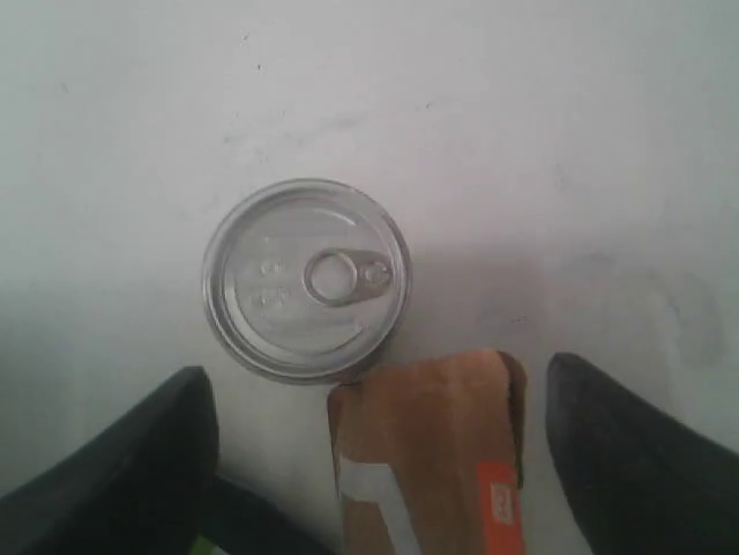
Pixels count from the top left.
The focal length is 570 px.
lens-to-point at (x=624, y=464) distance (inches): 3.4
est. distance the point at (x=699, y=503) to the point at (x=640, y=150) (inches): 12.5
farthest of the point at (x=640, y=150) and the point at (x=661, y=524): point at (x=640, y=150)
3D dist the point at (x=661, y=524) to the point at (x=103, y=90) (inches): 14.6
distance from camera to the point at (x=103, y=90) (inches): 13.9
depth reading for the point at (x=699, y=503) (inches): 2.6
